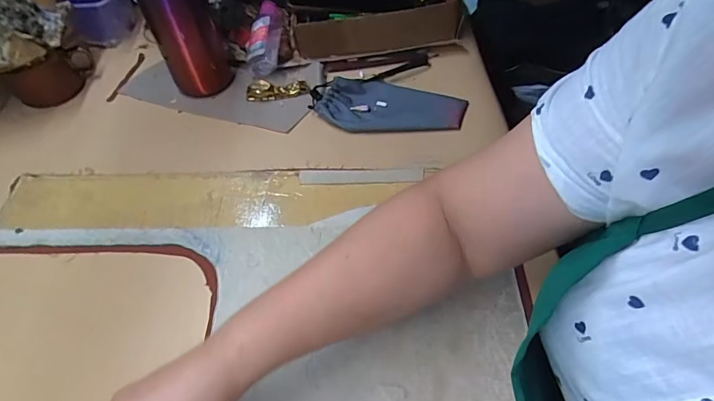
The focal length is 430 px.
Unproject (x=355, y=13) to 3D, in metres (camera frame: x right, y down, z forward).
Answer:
(-0.001, -0.233, 0.554)

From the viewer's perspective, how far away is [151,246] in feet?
1.427

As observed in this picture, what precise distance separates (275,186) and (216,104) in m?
0.171

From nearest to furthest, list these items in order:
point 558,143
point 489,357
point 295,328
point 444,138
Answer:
point 558,143 → point 295,328 → point 489,357 → point 444,138

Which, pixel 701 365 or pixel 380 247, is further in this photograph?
pixel 380 247

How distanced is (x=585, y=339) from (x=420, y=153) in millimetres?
309

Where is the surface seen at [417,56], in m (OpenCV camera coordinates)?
(0.083, -0.196, 0.600)

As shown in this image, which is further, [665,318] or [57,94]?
[57,94]

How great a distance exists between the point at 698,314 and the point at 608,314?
0.039m

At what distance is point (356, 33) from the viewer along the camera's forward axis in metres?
0.580

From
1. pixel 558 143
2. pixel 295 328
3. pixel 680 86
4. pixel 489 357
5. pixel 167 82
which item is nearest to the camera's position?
pixel 680 86

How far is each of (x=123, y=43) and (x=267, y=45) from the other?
233 mm

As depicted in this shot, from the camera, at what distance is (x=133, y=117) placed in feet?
1.886

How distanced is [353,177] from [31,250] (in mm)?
329

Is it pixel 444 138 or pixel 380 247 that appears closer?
pixel 380 247

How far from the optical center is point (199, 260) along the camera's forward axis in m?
0.425

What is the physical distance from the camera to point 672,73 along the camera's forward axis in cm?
17.1

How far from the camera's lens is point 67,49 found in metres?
0.556

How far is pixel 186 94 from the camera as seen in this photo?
58.1 cm

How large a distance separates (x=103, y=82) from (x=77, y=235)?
0.821 ft

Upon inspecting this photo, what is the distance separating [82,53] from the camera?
1.854 ft

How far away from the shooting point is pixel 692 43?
0.546 ft

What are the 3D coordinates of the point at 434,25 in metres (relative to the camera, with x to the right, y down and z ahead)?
(0.102, -0.226, 0.572)
